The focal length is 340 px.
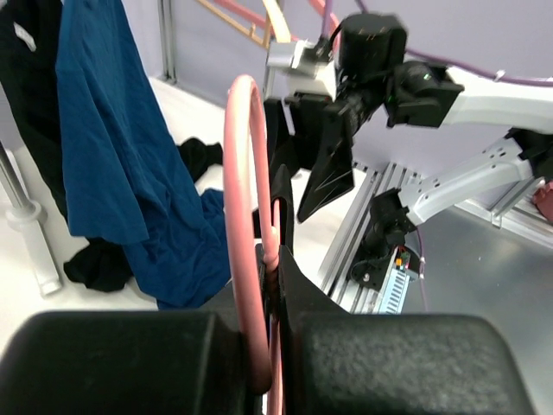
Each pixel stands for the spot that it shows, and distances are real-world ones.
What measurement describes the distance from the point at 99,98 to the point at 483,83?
446 mm

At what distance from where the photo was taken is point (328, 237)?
72.5 centimetres

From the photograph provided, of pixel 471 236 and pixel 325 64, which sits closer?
pixel 325 64

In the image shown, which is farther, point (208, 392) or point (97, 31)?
point (97, 31)

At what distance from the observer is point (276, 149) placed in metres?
0.380

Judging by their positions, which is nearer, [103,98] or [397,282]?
[103,98]

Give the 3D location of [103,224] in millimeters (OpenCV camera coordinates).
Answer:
(-219, 17, 421)

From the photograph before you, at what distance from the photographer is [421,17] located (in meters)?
0.668

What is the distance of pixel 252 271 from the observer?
0.240 ft

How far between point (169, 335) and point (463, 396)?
0.027 metres

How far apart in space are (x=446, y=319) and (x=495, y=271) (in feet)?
2.798

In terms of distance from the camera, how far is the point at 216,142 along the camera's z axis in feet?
2.829

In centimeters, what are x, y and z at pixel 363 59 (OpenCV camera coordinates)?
(9.2, -16.3, 36.1)

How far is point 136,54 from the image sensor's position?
641 mm

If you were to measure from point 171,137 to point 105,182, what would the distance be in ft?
1.164

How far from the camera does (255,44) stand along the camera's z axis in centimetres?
87.2

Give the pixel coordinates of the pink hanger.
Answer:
(239, 243)

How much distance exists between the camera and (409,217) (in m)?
0.584
